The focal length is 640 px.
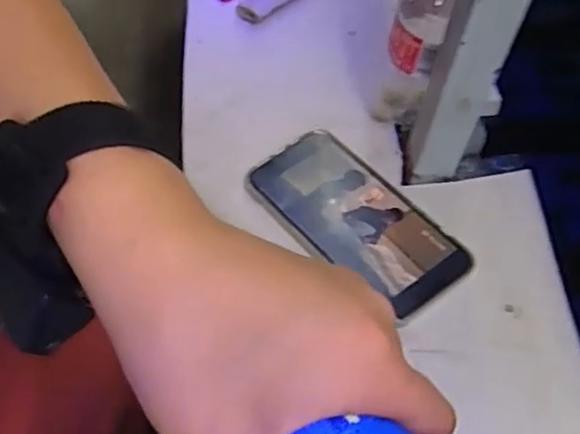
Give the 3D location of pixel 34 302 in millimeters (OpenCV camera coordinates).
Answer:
(-100, 33, 237)

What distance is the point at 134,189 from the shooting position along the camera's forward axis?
22.1 cm

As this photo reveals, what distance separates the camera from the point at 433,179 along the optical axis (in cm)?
50.9

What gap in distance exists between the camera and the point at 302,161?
1.676 feet

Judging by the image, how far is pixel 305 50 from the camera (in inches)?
23.81

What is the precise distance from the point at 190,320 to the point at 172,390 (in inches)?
0.91

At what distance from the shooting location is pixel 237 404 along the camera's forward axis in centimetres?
19.6

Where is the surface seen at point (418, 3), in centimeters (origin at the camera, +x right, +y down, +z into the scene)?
(8.4, -14.4, 47.7)

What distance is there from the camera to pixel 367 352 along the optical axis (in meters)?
0.20

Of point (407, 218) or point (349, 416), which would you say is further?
point (407, 218)

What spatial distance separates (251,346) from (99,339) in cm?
44.4

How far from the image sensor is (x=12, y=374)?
0.57m

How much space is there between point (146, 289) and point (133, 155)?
5.4cm

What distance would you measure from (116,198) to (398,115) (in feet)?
1.20

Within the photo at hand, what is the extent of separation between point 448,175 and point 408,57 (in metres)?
0.09

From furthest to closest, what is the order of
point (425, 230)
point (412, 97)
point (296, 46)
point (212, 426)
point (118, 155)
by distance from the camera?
1. point (296, 46)
2. point (412, 97)
3. point (425, 230)
4. point (118, 155)
5. point (212, 426)

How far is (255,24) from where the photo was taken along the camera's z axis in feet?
2.02

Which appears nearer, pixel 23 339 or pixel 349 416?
pixel 349 416

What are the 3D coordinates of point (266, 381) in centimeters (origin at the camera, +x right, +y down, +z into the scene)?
(-0.7, 5.1, 19.6)

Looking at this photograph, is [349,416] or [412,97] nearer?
[349,416]

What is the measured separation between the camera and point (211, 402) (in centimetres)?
19.5

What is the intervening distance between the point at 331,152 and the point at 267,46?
0.15m

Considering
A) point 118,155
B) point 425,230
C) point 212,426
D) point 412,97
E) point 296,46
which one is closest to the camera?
point 212,426
